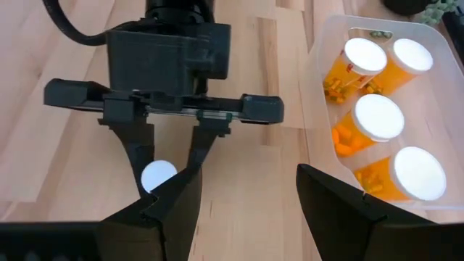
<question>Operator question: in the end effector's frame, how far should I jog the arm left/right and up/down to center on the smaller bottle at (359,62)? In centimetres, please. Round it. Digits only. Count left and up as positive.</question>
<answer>(-12, 4)</answer>
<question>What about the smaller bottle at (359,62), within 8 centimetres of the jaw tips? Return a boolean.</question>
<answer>False</answer>
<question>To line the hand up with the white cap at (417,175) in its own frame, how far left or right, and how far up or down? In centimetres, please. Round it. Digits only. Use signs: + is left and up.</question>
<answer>(-14, -4)</answer>
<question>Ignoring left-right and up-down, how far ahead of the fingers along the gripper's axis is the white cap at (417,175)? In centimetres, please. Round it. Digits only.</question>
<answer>7</answer>
